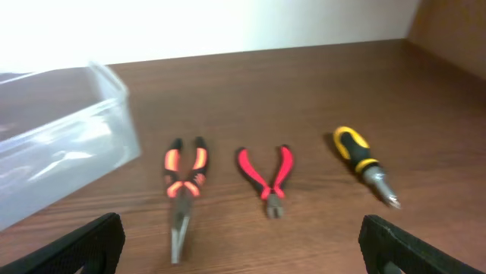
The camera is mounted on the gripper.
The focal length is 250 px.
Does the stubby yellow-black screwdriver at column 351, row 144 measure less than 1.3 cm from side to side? nope
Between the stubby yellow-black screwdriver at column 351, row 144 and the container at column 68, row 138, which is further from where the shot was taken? the stubby yellow-black screwdriver
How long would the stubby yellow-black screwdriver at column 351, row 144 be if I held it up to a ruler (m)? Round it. 0.11 m
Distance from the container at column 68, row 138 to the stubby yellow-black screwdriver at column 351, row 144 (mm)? 319 mm
